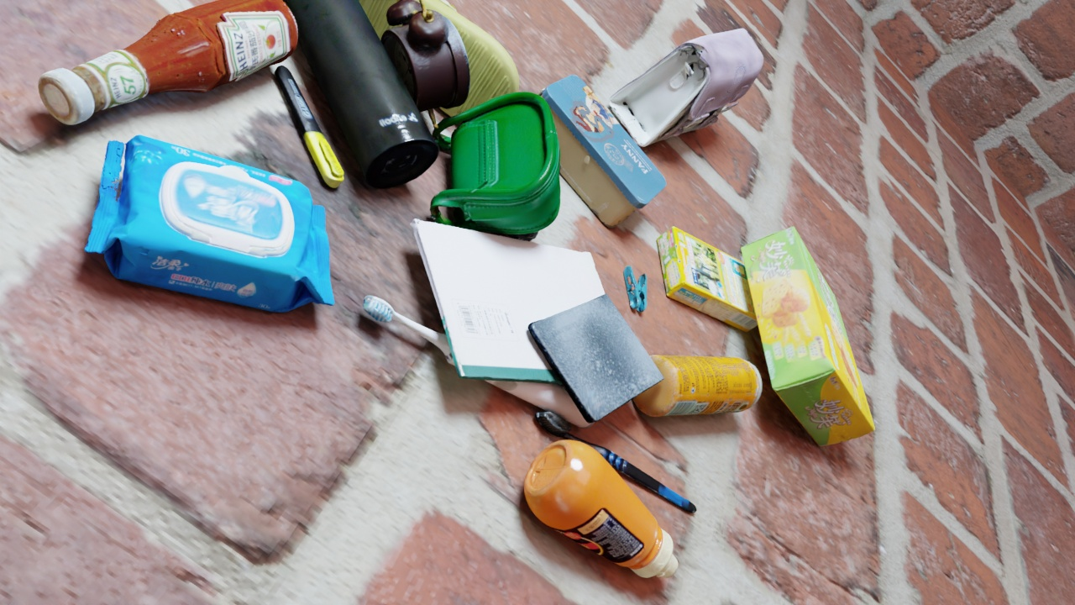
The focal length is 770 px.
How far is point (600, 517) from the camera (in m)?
0.566
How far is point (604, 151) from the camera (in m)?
0.839
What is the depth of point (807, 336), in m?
0.868
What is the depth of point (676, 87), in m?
0.986
